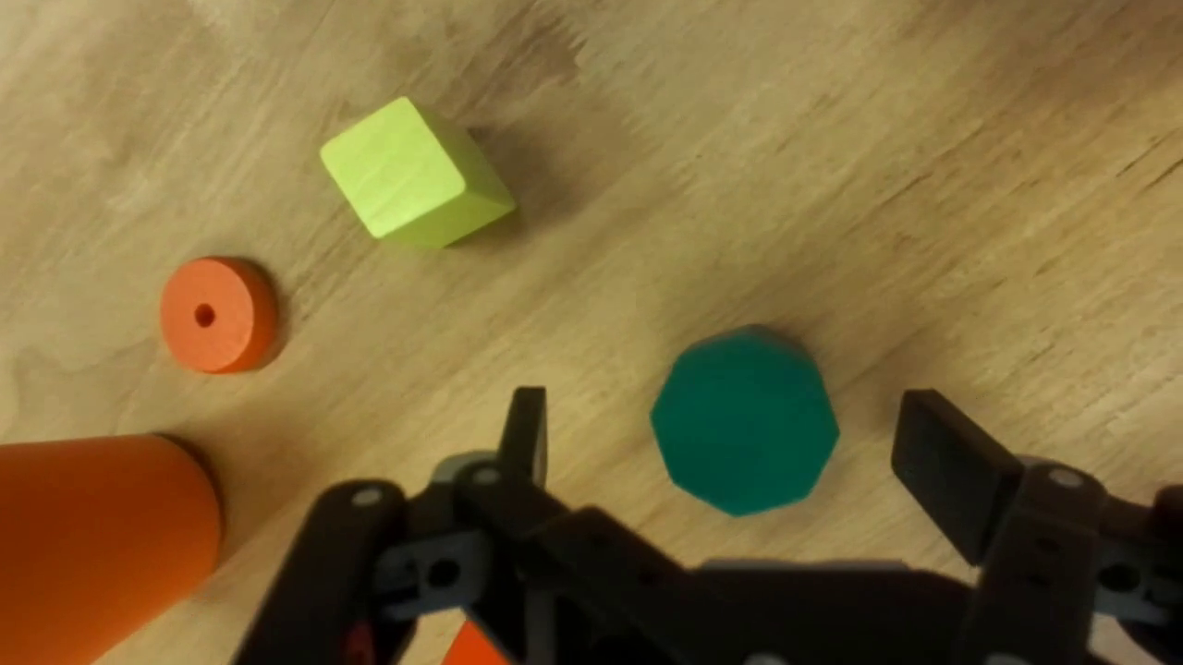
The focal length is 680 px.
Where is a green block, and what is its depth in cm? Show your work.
Location: (744, 426)
Edges: (715, 336), (772, 509)
Apparent size = √((772 - 715)² + (509 - 336)²) = 182 px
True size ≈ 3.9 cm
Distance = focal length × true size / apparent size = 680 × 3.9 / 182 = 14.6 cm
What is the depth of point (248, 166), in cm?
21.6
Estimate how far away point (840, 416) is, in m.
0.174
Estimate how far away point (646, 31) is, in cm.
18.1
